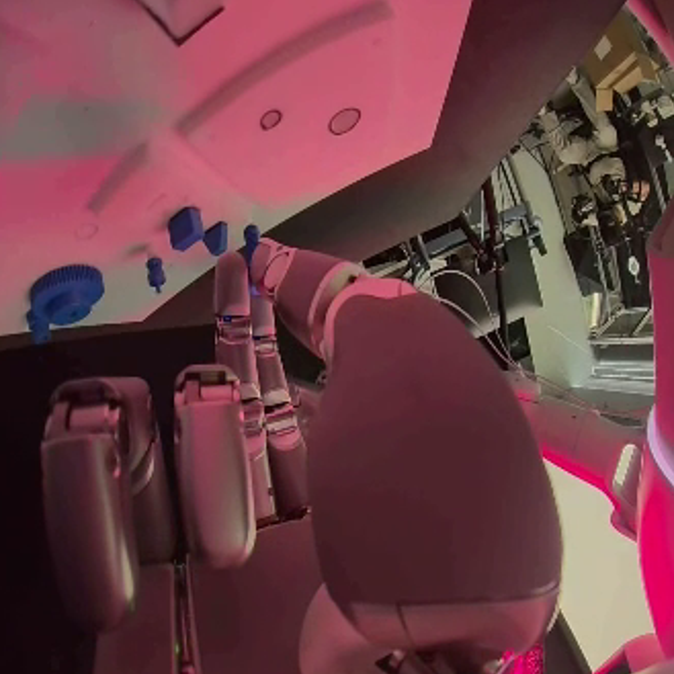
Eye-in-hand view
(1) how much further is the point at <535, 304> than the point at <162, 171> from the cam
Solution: 116.5cm
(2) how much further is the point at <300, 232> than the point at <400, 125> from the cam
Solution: 13.6cm
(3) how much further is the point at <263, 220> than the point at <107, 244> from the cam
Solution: 9.3cm
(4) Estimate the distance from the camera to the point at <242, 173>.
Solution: 16.2cm
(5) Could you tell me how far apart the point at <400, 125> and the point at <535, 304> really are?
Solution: 151.0cm
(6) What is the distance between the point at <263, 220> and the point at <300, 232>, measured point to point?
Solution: 9.2cm
